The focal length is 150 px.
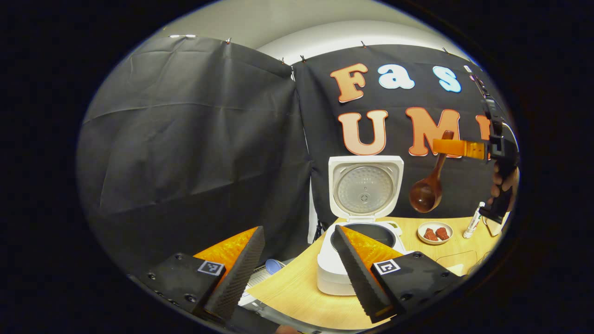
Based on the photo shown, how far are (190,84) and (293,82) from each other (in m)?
0.92

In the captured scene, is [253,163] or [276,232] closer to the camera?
[253,163]

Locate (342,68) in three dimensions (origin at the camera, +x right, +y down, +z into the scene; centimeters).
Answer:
(35.2, -86.3, 83.2)

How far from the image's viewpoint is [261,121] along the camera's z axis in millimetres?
799

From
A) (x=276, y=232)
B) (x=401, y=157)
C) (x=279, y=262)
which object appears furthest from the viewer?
(x=279, y=262)

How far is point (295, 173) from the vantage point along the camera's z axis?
1.04m

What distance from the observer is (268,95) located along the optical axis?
86.3cm

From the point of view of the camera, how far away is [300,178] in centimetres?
107.7

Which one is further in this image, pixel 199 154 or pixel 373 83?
pixel 373 83

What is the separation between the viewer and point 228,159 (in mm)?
626

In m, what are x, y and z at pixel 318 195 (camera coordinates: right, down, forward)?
(0.189, 0.248, 1.183)

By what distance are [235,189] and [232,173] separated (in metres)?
0.09

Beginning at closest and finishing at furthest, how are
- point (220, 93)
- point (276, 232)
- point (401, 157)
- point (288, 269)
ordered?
point (288, 269) < point (220, 93) < point (401, 157) < point (276, 232)

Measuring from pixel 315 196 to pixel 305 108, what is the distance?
2.697ft

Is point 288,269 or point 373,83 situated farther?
point 373,83

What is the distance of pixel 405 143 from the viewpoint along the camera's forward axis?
0.67 metres

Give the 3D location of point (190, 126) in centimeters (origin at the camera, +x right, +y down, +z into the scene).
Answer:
(-42.9, -19.8, 46.9)

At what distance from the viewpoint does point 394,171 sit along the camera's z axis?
0.37 m

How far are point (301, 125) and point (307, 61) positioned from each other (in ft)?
2.41

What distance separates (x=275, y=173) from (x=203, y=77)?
748 mm

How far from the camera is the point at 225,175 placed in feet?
2.02

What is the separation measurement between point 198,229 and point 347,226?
60.7 cm

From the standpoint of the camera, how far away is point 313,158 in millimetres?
1152
